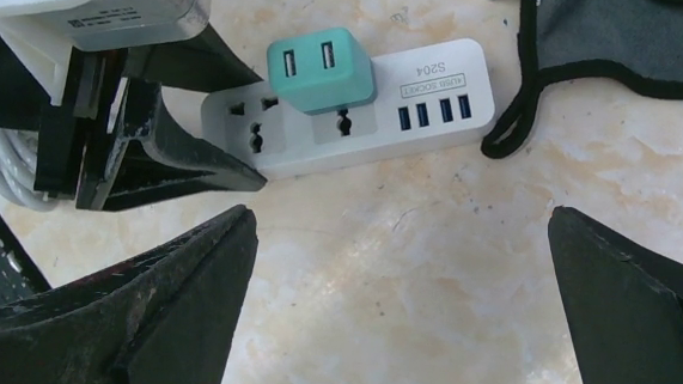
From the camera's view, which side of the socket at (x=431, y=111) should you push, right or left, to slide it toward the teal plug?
right

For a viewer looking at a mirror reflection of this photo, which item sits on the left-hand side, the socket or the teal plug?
the socket

